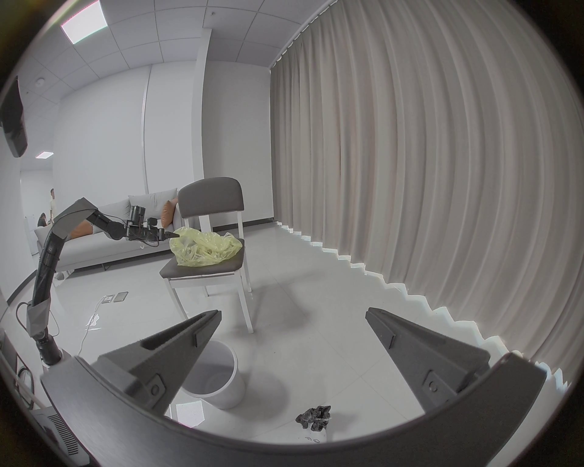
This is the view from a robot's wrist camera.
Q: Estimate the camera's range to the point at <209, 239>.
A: Roughly 0.643m from the viewpoint.
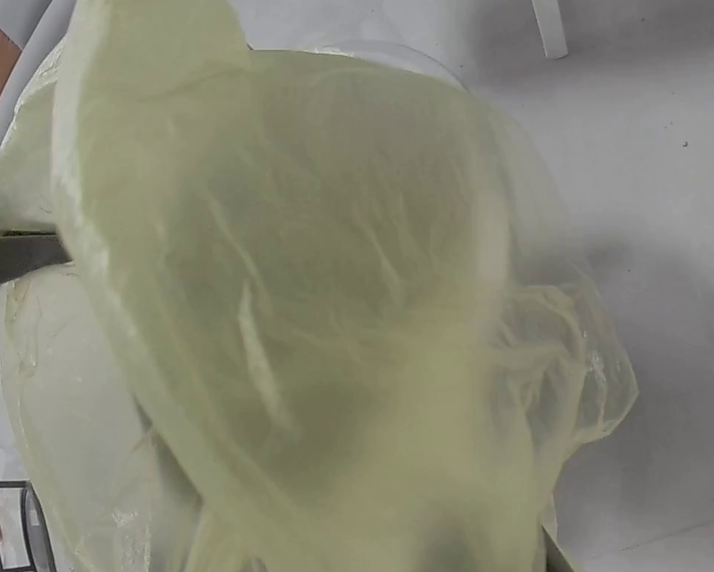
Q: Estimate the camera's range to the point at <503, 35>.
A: Roughly 0.411m from the viewpoint.
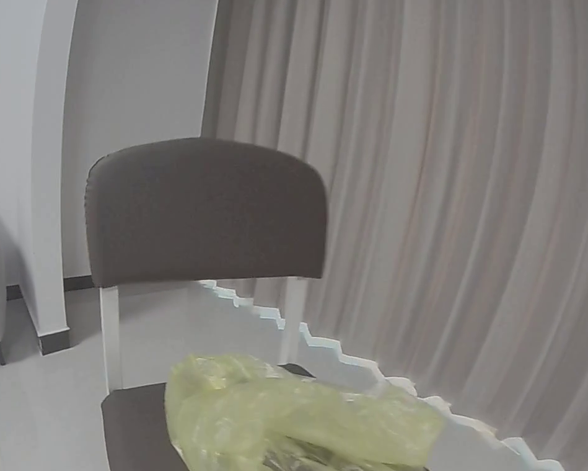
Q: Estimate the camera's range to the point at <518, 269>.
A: Roughly 1.110m from the viewpoint.
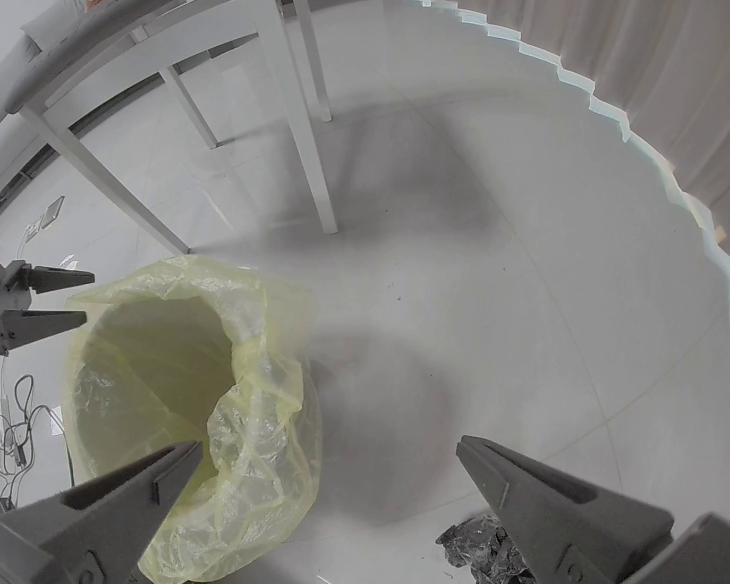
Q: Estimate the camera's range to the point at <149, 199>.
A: Roughly 0.617m from the viewpoint.
